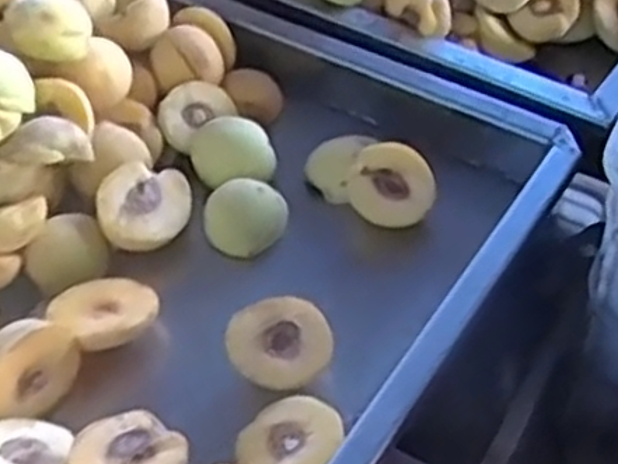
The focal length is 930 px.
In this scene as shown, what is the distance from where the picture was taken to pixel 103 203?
26.33 inches

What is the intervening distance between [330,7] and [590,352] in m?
0.36

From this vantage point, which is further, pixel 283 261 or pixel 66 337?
pixel 283 261

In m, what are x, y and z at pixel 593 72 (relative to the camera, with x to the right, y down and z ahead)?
(0.252, -0.142, 0.803)

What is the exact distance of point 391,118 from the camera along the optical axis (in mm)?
754

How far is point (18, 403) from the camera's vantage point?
0.57 meters

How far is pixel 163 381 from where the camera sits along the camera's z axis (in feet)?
2.16

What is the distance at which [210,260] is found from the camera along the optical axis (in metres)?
0.69

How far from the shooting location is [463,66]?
0.73 meters

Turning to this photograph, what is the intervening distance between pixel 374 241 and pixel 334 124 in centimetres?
13.7

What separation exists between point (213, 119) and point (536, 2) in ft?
0.99

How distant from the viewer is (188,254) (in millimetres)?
694

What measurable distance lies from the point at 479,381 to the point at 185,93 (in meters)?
0.32

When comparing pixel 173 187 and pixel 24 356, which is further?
pixel 173 187

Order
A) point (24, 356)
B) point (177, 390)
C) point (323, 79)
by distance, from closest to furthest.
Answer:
point (24, 356) < point (177, 390) < point (323, 79)

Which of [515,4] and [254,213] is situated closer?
[254,213]

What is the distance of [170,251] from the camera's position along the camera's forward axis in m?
0.69

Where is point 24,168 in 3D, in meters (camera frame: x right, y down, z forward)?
(-0.189, -0.043, 0.641)

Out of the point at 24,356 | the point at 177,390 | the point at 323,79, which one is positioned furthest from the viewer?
the point at 323,79

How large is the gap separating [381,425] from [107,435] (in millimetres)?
159

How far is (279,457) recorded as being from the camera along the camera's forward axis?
1.751 feet

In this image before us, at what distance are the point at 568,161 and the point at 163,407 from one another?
32.9 centimetres

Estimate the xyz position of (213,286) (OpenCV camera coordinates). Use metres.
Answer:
(-0.068, 0.039, 0.683)
